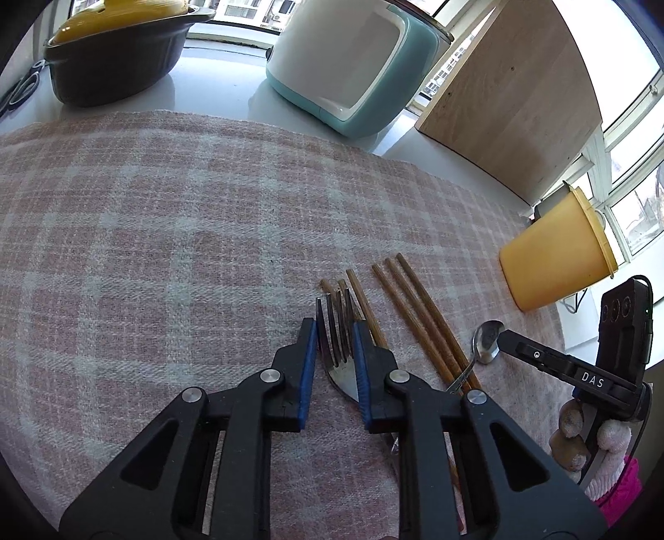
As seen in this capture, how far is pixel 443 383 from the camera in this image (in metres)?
0.15

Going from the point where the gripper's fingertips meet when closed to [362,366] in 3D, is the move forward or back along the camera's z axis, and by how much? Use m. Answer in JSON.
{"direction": "back", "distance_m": 0.045}

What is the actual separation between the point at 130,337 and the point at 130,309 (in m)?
0.01

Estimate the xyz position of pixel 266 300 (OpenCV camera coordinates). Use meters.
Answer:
(-0.033, 0.018, 0.123)

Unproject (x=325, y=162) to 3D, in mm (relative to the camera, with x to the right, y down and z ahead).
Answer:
(-6, -81, 195)

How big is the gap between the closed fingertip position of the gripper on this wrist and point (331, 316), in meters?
0.009

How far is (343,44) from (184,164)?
16.0 centimetres

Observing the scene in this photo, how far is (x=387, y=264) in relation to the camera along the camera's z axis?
6.80 inches

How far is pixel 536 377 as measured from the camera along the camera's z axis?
21.3 centimetres

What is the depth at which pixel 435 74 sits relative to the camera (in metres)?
0.32

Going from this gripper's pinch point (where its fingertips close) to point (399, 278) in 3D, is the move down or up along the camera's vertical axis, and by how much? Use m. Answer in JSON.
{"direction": "up", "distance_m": 0.024}

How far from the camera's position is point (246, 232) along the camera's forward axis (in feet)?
0.44

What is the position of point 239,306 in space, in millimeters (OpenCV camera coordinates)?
(-44, 21, 115)

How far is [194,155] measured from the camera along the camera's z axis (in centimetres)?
14.0

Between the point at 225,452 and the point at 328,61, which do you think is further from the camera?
the point at 328,61

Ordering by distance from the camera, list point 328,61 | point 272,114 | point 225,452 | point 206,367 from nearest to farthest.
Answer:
1. point 225,452
2. point 206,367
3. point 328,61
4. point 272,114

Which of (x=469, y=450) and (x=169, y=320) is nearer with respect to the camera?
(x=469, y=450)

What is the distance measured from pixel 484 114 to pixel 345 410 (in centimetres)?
47.1

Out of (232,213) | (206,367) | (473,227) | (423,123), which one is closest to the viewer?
(206,367)

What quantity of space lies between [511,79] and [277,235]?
1.508ft

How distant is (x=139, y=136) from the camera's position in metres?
0.12

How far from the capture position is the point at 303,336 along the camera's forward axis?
103 millimetres

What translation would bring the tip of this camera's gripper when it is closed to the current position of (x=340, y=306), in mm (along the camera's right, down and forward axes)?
(4, -12, 1)

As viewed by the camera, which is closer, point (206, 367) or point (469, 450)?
point (469, 450)

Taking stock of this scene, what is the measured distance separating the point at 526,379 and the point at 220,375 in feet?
0.96

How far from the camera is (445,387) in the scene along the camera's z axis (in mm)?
148

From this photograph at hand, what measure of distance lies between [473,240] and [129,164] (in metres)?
0.32
